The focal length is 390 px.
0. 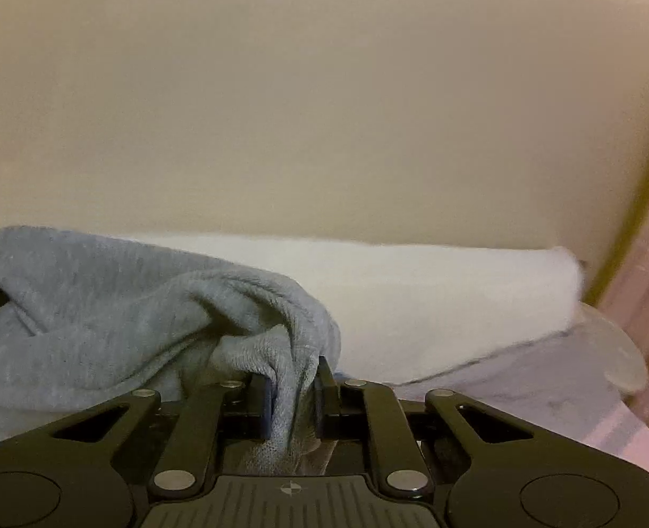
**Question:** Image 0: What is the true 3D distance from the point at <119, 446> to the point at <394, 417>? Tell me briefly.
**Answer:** ~57 millimeters

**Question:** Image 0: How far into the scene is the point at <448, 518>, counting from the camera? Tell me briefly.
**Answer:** Somewhere near 49 millimeters.

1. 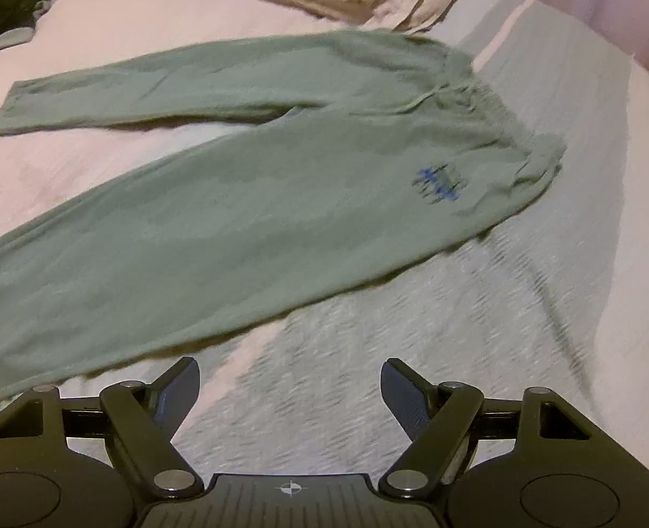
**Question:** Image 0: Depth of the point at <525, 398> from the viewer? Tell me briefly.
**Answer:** 770 millimeters from the camera.

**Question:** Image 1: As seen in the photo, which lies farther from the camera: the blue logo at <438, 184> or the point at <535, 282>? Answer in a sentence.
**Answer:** The blue logo at <438, 184> is further away.

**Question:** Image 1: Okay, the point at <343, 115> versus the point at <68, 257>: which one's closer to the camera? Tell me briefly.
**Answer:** Closer: the point at <68, 257>

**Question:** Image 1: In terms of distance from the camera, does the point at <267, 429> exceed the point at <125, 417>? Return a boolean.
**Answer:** true

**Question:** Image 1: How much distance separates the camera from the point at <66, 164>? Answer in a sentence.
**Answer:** The point at <66, 164> sits about 447 millimeters away.

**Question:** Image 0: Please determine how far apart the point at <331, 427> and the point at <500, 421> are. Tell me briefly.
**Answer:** Best guess: 41 millimeters.

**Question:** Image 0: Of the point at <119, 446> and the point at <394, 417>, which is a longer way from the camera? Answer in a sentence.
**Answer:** The more distant is the point at <394, 417>.

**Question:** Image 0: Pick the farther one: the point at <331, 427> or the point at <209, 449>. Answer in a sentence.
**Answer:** The point at <331, 427> is the farther one.

